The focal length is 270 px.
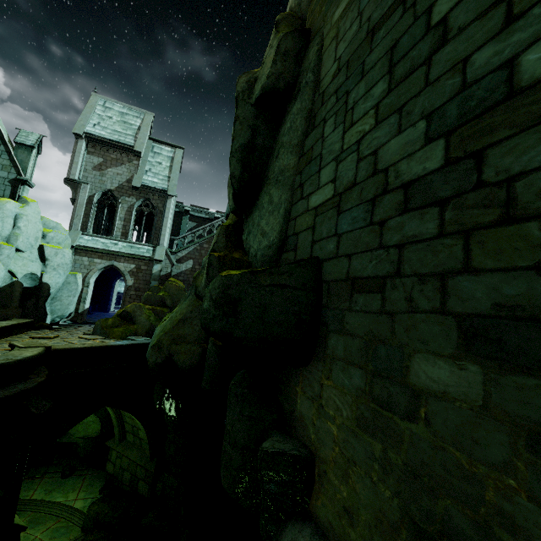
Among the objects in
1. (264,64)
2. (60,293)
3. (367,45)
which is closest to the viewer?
(367,45)

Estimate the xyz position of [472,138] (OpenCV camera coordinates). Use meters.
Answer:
(2.25, -1.47, 3.01)

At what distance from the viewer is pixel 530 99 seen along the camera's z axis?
256cm

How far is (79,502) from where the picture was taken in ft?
44.3

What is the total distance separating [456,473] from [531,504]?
580 millimetres

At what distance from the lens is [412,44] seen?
412 cm

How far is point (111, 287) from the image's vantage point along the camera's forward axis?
32688 mm

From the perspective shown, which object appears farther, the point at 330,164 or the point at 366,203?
the point at 330,164

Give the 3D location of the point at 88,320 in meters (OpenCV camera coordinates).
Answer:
(-15.65, 4.32, 23.23)

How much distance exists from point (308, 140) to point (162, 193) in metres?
22.3

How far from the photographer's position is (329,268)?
524 cm

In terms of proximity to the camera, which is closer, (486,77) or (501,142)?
(501,142)

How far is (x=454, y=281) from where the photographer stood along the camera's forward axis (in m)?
2.95

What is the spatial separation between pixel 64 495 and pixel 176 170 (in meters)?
25.6

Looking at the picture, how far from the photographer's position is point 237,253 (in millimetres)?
11688

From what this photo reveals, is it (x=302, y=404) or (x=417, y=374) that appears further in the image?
(x=302, y=404)

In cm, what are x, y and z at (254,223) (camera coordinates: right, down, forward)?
(-52, -155, 893)

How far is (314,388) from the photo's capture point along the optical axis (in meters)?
5.04

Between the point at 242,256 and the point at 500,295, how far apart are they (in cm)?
967

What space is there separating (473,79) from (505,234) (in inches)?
76.6

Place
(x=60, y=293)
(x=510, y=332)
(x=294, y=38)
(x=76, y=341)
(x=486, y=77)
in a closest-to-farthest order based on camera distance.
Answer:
(x=510, y=332) → (x=486, y=77) → (x=294, y=38) → (x=76, y=341) → (x=60, y=293)

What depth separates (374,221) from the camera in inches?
169

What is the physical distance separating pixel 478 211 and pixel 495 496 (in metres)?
2.61
